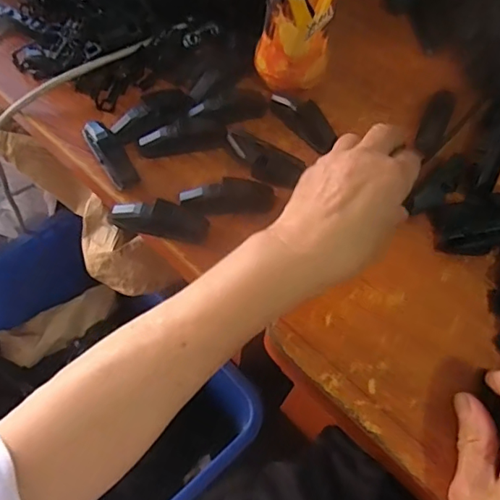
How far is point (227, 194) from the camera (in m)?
0.408
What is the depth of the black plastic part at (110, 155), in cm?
43.3
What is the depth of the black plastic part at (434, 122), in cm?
46.8
